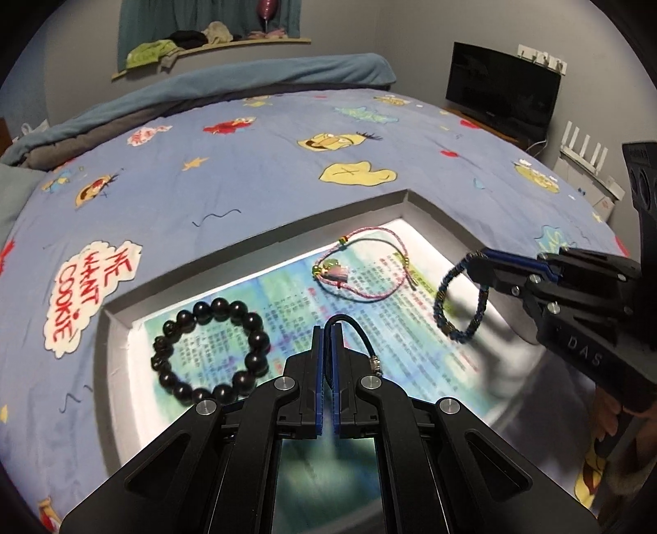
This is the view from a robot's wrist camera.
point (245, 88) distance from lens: 29 inches
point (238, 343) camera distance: 6 inches
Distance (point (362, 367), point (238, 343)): 4 inches
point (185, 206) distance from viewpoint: 11 inches
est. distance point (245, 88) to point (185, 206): 30 inches
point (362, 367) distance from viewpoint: 3 inches
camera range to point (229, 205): 10 inches
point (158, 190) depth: 12 inches
